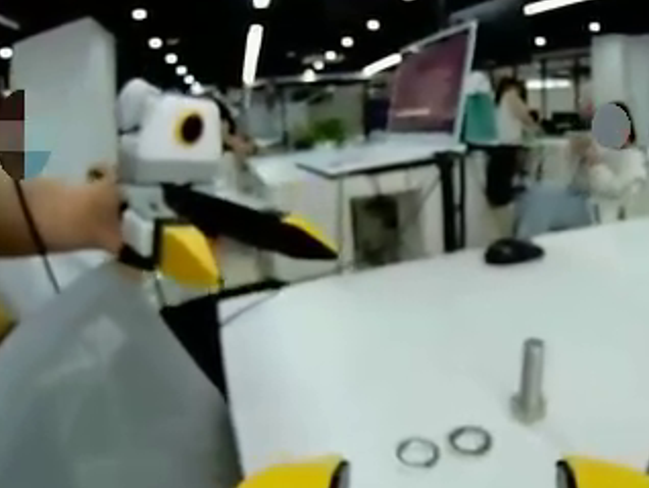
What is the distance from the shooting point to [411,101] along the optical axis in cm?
101.3

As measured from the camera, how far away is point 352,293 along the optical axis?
60.1cm

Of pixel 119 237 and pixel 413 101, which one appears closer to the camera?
pixel 119 237

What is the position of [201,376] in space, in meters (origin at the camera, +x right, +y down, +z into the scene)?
(-0.125, 0.124, 0.397)

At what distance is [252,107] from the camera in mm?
4640

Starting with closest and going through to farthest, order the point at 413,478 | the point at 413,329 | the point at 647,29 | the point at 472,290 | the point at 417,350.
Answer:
the point at 413,478 → the point at 417,350 → the point at 413,329 → the point at 472,290 → the point at 647,29

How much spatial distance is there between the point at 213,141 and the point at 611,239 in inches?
28.94

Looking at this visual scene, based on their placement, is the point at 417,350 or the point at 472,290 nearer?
the point at 417,350

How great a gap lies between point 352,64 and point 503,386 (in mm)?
4695

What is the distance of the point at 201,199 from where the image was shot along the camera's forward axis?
32.0 centimetres

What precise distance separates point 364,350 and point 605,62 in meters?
4.89

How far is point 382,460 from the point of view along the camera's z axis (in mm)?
282

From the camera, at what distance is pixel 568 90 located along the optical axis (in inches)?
159.83

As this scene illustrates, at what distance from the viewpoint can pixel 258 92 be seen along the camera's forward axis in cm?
464.4

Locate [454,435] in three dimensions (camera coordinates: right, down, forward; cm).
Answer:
(9.3, 14.5, 29.3)

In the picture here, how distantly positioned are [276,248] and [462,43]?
27.96 inches

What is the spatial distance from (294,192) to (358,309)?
1664 mm

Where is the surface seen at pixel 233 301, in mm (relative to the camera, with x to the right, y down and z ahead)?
(-135, 81, 624)

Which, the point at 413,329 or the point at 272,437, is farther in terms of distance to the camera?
the point at 413,329

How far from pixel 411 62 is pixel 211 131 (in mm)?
887

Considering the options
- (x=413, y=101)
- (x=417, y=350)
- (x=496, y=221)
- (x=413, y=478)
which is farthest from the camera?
(x=496, y=221)

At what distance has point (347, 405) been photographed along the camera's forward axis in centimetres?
35.6

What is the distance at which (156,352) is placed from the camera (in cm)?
35.4
